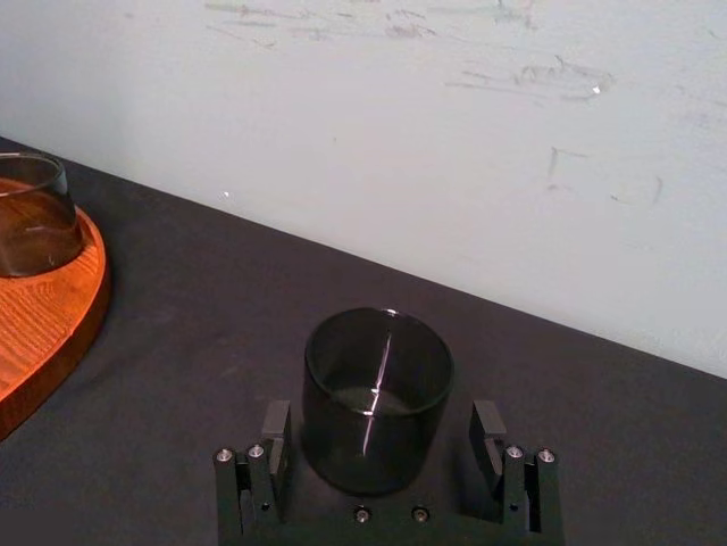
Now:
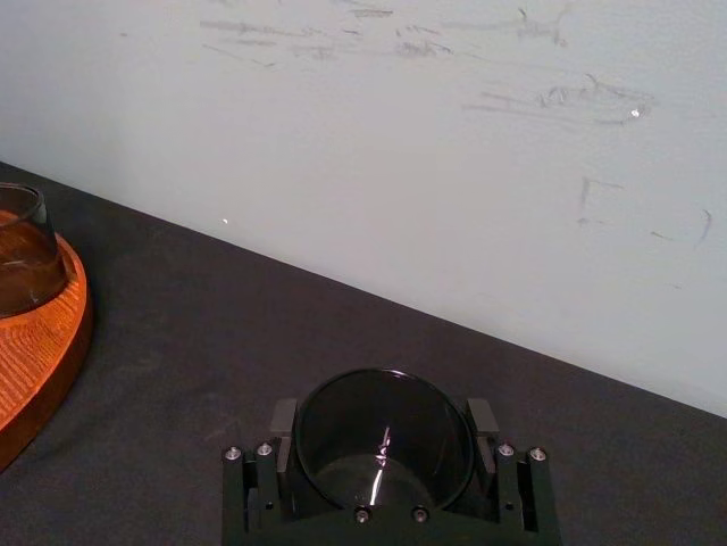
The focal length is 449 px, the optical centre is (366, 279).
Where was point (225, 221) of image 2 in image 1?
[226, 194]
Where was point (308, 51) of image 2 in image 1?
[306, 32]
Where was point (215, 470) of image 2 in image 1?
[230, 400]
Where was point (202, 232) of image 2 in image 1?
[204, 204]
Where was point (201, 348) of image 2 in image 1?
[211, 303]
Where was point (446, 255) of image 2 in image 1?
[432, 221]
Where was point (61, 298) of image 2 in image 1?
[80, 260]
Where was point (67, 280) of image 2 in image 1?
[84, 244]
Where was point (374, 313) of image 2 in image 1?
[366, 275]
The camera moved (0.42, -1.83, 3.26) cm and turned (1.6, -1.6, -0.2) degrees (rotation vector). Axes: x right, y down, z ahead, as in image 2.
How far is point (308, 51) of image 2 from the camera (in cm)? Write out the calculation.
Same point in image 1: (306, 32)
Lens distortion: small
Without the rotation = (306, 32) rotated by (-1.6, 1.6, 0.2) degrees = (320, 49)
Shift in x = 320 − 308 = 12 px
Pixels from centre = 320 − 366 = -46 px
Depth = (focal length × move right − pixels from centre × move ahead) / shift = (449 × 0.42 − (-46) × 3.26) / 12 = (188.58 − (-149.96)) / 12 = 338.54 / 12 = 28.2 cm
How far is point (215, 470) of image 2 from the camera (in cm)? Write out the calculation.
Same point in image 1: (230, 400)
Lens distortion: small
Without the rotation = (230, 400) rotated by (-1.6, 1.6, 0.2) degrees = (242, 412)
Shift in y = 412 − 470 = -58 px
Pixels from centre = 412 − 279 = 133 px
Depth = (focal length × move down − pixels from centre × move ahead) / shift = (449 × (-1.83) − 133 × 3.26) / (-58) = (-821.67 − 433.58) / (-58) = -1255.25 / (-58) = 21.6 cm
